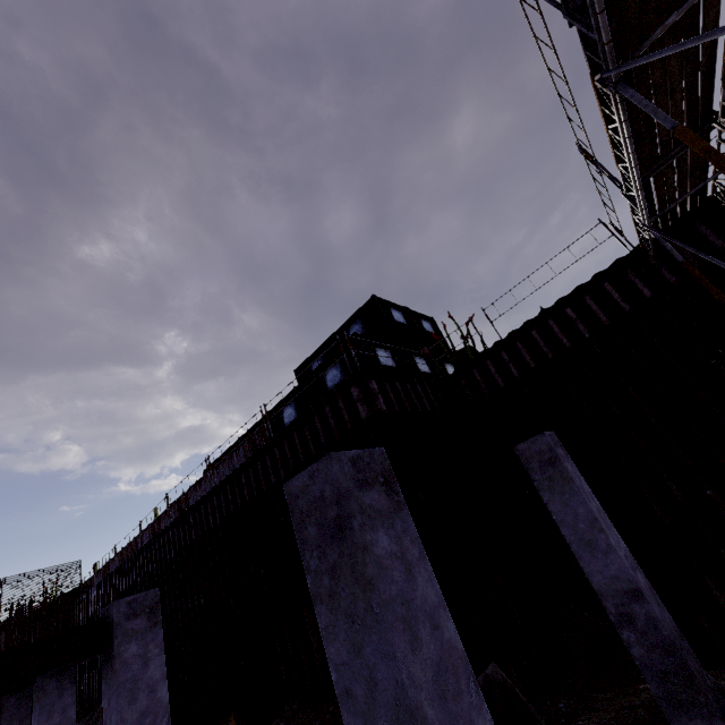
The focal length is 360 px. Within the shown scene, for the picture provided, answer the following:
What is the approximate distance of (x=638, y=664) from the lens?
508 centimetres

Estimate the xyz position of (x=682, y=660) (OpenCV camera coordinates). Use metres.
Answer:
(4.23, 3.95, 4.79)

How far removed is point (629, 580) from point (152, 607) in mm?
6997

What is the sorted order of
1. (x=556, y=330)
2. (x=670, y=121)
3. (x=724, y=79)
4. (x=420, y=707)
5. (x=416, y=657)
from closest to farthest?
(x=420, y=707) → (x=416, y=657) → (x=670, y=121) → (x=724, y=79) → (x=556, y=330)

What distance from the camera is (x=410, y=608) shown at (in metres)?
2.26

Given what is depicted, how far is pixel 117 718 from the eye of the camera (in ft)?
14.9

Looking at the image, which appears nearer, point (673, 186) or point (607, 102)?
point (607, 102)

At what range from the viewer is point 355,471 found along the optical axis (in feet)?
8.56

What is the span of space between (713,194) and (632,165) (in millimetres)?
4633

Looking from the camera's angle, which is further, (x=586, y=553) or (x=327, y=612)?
(x=586, y=553)

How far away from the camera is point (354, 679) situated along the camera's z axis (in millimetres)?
2191

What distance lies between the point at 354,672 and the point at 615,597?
16.9 feet

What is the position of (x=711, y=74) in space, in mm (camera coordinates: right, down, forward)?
(4862, -4011, 5043)

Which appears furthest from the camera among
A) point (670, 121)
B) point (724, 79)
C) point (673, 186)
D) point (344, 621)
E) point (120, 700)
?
point (673, 186)

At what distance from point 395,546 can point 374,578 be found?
0.31m

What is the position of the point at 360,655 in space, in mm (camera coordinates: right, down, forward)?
(-10, 1759, 2178)

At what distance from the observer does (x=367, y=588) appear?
7.22ft

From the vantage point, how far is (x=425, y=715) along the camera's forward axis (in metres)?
1.94

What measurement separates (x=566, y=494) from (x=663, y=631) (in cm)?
196

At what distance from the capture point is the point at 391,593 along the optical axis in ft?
7.32

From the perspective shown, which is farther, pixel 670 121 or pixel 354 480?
pixel 670 121

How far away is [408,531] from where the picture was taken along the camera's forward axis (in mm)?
2633

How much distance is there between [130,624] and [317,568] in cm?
456
